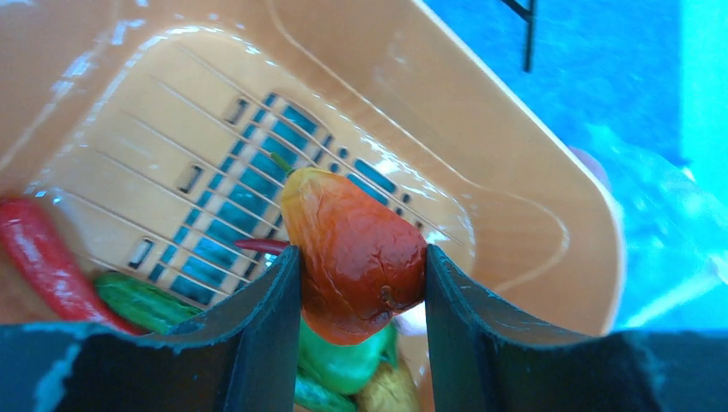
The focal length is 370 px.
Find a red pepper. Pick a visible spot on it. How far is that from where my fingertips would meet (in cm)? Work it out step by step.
Where the fingertips would meet: at (365, 253), depth ≈ 14.9 cm
Red pepper: at (355, 257), depth ≈ 12.8 cm
Forward = object depth - fingertip depth = 12.8 - 14.9 = -2.1 cm
Right of the fingertips ≈ -0.3 cm
Down from the fingertips ≈ -0.1 cm
Distance = sqrt(forward^2 + right^2 + down^2) = sqrt((-2.1)^2 + (-0.3)^2 + (-0.1)^2) = 2.1 cm
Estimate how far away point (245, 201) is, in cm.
29.5
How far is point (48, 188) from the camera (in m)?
0.237
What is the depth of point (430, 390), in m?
0.353
